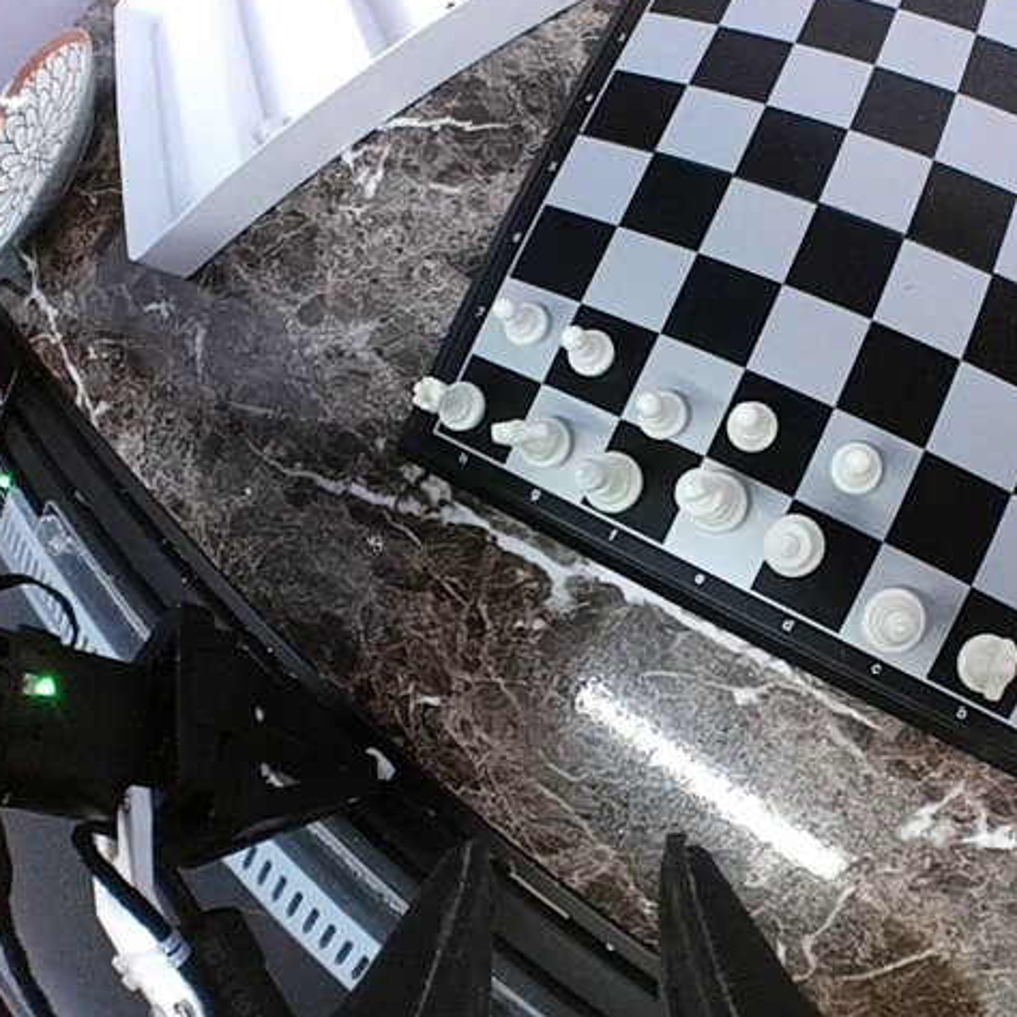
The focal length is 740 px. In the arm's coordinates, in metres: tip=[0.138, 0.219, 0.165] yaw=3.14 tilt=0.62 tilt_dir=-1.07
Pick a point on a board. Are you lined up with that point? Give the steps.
Board: pixel (957, 226)
Where the gripper would land if lowered vertically: (726, 695)
Gap right in the image ≈ 0.087 m
Gap up in the image ≈ 0.151 m
Image right, in the arm's axes = (cos(yaw), sin(yaw)) = (cos(3.14), sin(3.14)) = (-1.000, 0.002)
Image up, in the arm's axes = (-sin(yaw), cos(yaw)) = (-0.002, -1.000)
Move = gap right × image right + gap up × image up = 0.087 × (-1.000, 0.002) + 0.151 × (-0.002, -1.000) = (-0.087, -0.151) m
Goal = tip + move = (0.138, 0.219) + (-0.087, -0.151) = (0.051, 0.068) m
Length of the move = √((-0.087)² + (-0.151)²) = 0.174 m
Lined up (within 0.02 m)? 0.174 ≥ 0.02, so no
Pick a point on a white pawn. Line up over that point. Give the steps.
White pawn: pixel (460, 406)
Where the gripper would land if lowered vertically: (726, 695)
Gap right in the image ≈ -0.087 m
Gap up in the image ≈ 0.101 m
Image right, in the arm's axes = (cos(yaw), sin(yaw)) = (cos(3.14), sin(3.14)) = (-1.000, 0.002)
Image up, in the arm's axes = (-sin(yaw), cos(yaw)) = (-0.002, -1.000)
Move = gap right × image right + gap up × image up = -0.087 × (-1.000, 0.002) + 0.101 × (-0.002, -1.000) = (0.087, -0.101) m
Goal = tip + move = (0.138, 0.219) + (0.087, -0.101) = (0.225, 0.118) m
Length of the move = √(0.087² + (-0.101)²) = 0.133 m
Lined up already (within 0.02 m)? 0.133 ≥ 0.02, so no
